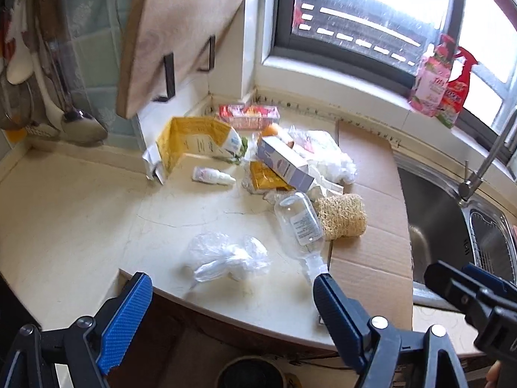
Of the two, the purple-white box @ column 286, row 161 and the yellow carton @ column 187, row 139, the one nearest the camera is the purple-white box.
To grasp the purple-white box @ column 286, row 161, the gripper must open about 2 inches.
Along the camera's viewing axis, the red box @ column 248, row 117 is 19 inches out.
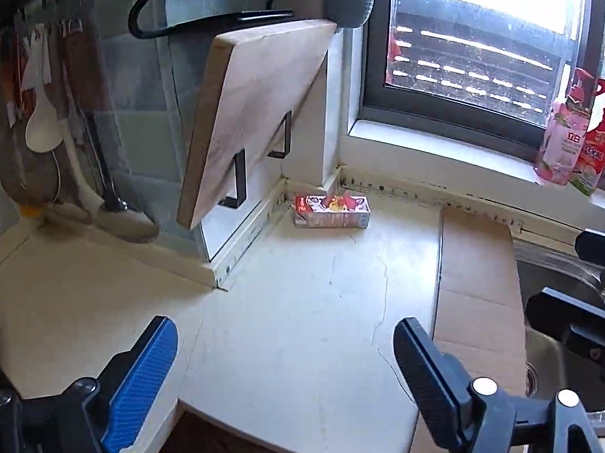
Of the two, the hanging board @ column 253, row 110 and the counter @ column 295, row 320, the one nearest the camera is the hanging board.
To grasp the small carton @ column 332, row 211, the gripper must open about 3 inches.
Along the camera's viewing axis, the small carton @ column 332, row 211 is 25 inches out.
